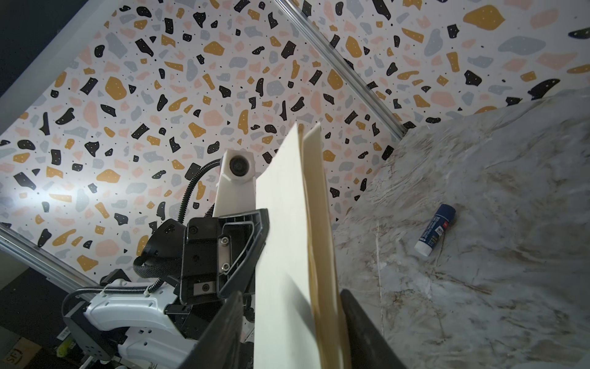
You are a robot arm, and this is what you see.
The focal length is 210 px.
So which is further, the surface at x=535, y=156 or the surface at x=497, y=292?
The surface at x=535, y=156
So which is further, the surface at x=368, y=25 or the blue-and-white glue stick at x=435, y=234?
The surface at x=368, y=25
So which is further, the surface at x=268, y=348 or the surface at x=418, y=251?
The surface at x=418, y=251
So which is further, the surface at x=118, y=34 or the surface at x=523, y=230?
The surface at x=118, y=34
